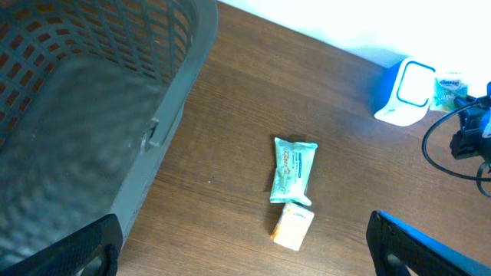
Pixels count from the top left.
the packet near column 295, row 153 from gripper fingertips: 16.0 in
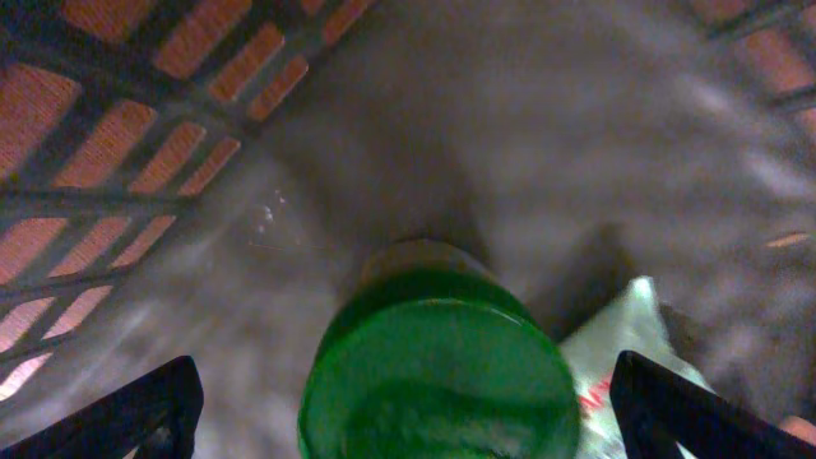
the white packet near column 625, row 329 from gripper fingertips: 4.0 in
